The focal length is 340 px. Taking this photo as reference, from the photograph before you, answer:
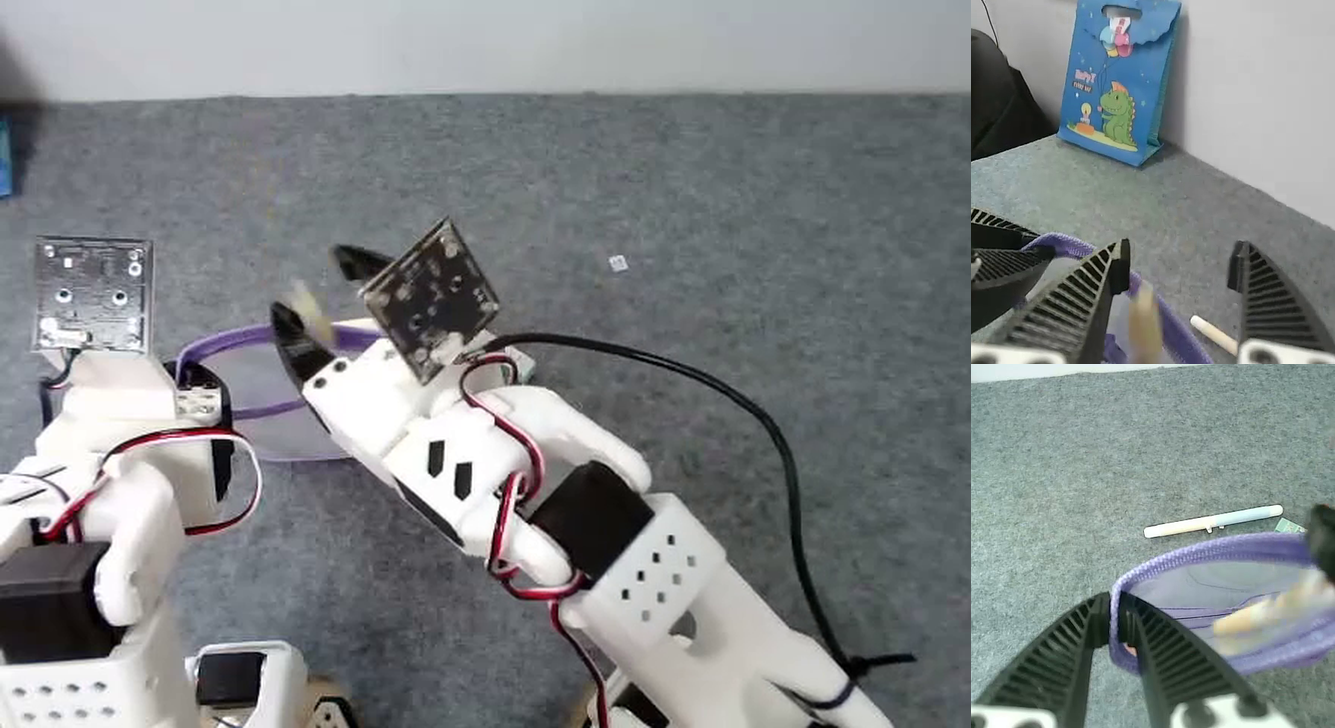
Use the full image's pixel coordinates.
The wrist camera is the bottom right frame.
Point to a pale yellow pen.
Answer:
(1277, 604)

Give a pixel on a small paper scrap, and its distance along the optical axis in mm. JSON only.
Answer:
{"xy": [1288, 525], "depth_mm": 342}

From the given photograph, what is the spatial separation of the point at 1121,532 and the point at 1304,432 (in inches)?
9.00

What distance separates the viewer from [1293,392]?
0.399m

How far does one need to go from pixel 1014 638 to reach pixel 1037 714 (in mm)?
244

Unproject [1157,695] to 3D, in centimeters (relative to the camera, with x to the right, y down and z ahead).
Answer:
(0.1, 3.7, 8.5)

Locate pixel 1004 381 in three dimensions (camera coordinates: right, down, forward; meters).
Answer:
(-0.182, -0.202, 0.417)

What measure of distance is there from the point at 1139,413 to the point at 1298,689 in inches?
12.55

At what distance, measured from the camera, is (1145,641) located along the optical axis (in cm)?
10.2

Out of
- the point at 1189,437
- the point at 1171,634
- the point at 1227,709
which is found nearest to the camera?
the point at 1227,709

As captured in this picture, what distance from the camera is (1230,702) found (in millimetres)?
79

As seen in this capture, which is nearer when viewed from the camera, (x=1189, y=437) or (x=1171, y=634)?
(x=1171, y=634)

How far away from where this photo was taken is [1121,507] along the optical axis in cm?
35.0

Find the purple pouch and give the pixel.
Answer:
(1218,584)

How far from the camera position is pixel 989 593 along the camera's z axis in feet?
1.019

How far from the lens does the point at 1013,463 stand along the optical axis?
0.369m

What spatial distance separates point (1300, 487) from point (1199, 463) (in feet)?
0.346

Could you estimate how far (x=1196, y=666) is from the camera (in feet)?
0.300

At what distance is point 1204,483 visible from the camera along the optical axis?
0.361m

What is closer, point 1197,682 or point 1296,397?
point 1197,682
